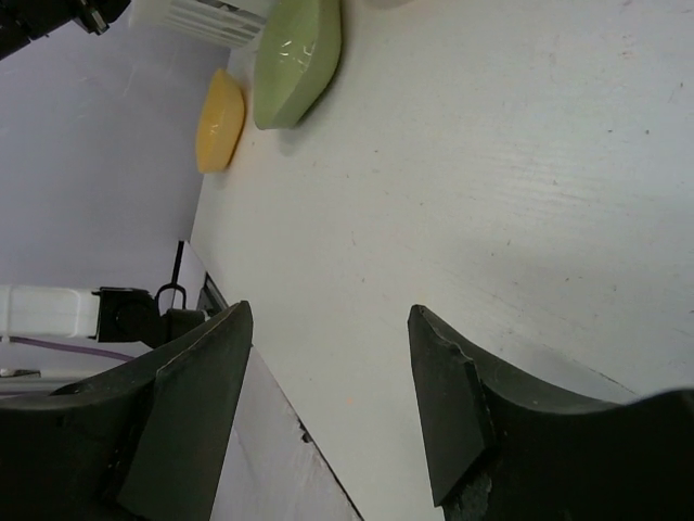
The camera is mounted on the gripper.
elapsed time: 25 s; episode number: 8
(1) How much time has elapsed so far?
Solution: 25 s
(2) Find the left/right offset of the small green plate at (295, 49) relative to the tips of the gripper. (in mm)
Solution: For the small green plate at (295, 49): 52 millimeters left.
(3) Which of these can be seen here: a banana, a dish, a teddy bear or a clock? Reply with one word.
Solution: Dish
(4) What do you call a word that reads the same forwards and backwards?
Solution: A palindrome
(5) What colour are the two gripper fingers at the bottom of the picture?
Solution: The gripper fingers are black.
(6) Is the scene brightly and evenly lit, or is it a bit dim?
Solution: It's a bit dim, with soft shadows and darker areas toward the edges.
